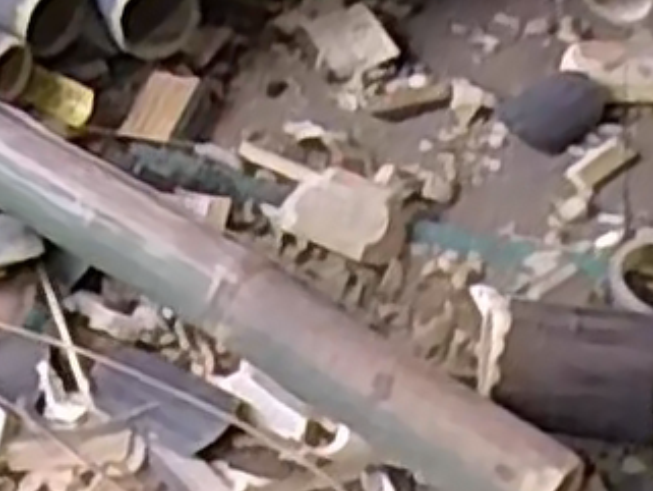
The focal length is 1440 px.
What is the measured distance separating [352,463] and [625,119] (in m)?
0.271

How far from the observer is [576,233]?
2.460ft

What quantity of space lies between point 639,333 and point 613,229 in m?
0.128

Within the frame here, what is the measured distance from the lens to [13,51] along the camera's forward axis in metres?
0.771

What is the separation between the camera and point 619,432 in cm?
62.6

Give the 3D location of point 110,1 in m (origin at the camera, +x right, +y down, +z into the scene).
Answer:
(-0.119, -0.135, 0.793)

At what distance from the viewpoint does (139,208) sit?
0.677 metres

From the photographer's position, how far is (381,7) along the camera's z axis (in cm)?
85.2

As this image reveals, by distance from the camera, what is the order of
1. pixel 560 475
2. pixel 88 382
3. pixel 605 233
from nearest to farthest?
pixel 560 475 < pixel 88 382 < pixel 605 233

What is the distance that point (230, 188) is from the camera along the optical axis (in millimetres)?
759

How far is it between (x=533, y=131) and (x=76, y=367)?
0.935 ft

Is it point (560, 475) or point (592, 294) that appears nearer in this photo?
point (560, 475)

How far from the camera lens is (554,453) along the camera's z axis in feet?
1.973

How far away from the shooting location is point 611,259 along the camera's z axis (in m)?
0.711

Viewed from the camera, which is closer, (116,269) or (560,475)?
(560,475)

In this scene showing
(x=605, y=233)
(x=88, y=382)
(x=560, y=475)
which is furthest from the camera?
(x=605, y=233)

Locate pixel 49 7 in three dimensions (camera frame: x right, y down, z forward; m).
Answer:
(-0.155, -0.134, 0.803)

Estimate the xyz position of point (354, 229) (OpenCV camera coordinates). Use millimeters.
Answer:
(14, -8, 731)

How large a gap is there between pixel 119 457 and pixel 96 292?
99 mm

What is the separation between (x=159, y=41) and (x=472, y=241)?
0.210 m

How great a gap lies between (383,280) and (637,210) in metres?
0.136

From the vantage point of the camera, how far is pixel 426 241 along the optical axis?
0.745m
